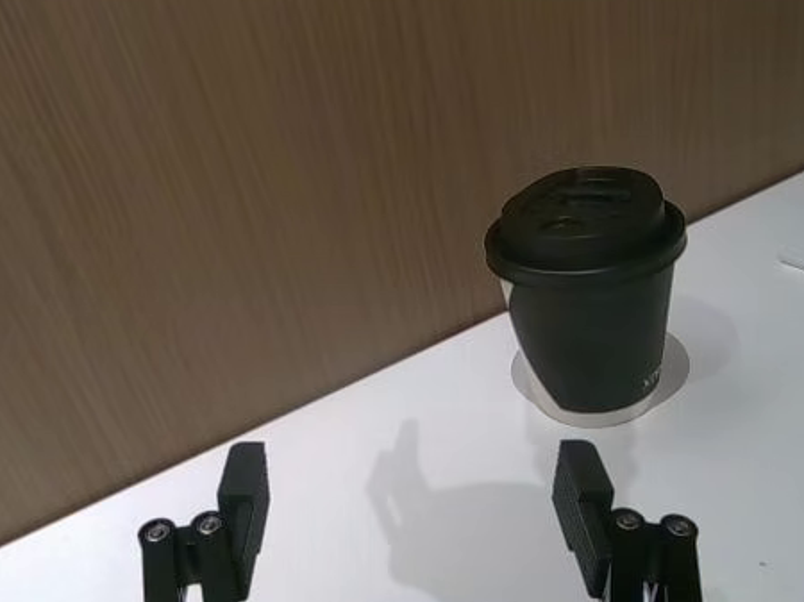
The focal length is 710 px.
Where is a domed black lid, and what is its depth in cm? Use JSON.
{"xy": [588, 222], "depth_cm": 29.8}
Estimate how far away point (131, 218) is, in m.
0.34
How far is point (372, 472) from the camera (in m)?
0.35
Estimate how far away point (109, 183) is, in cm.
32.7
